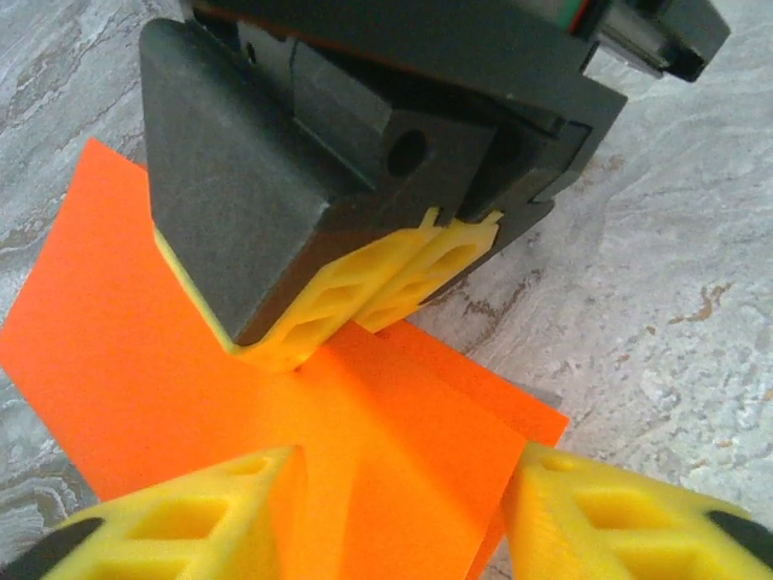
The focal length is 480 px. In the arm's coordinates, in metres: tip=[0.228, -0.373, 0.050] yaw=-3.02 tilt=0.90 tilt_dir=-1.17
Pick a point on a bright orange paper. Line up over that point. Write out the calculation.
Bright orange paper: at (412, 450)
Going straight down, the gripper lands at: (399, 469)
Gap right in the picture ≈ 0.004 m
Gap up in the picture ≈ 0.002 m
Picture right, in the arm's axes = (cos(yaw), sin(yaw)) = (cos(-3.02), sin(-3.02)) = (-0.993, -0.121)
Picture up, in the arm's axes = (-sin(yaw), cos(yaw)) = (0.121, -0.993)
Move = gap right × picture right + gap up × picture up = 0.004 × (-0.993, -0.121) + 0.002 × (0.121, -0.993) = (-0.004, -0.002) m
Target = tip + move = (0.228, -0.373) + (-0.004, -0.002) = (0.224, -0.375) m
Distance to move = √((-0.004)² + (-0.002)²) = 0.004 m
Lined up before the move (within 0.02 m)? 0.004 < 0.02, so yes
